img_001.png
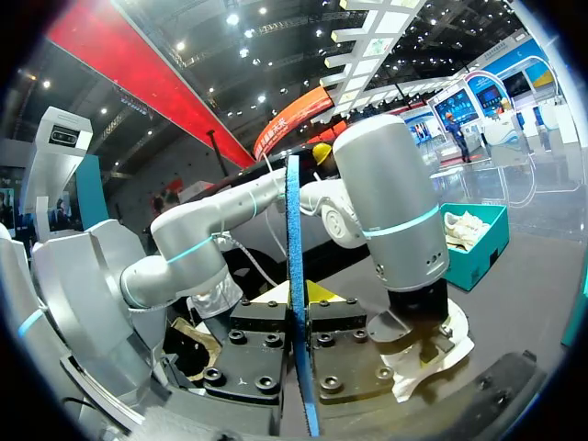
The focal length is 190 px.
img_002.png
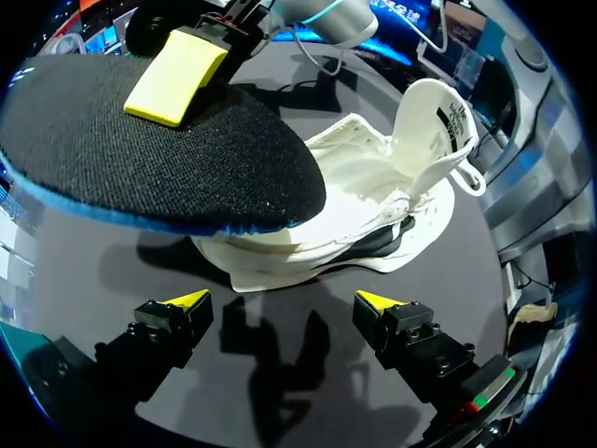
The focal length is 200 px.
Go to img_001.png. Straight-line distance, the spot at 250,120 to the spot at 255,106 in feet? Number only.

2.2

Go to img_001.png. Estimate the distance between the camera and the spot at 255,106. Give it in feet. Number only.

19.5

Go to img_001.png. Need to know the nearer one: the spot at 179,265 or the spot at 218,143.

spot at 179,265

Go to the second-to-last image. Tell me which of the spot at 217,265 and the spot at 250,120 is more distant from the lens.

spot at 250,120

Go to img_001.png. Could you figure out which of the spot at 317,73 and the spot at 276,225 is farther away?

spot at 317,73

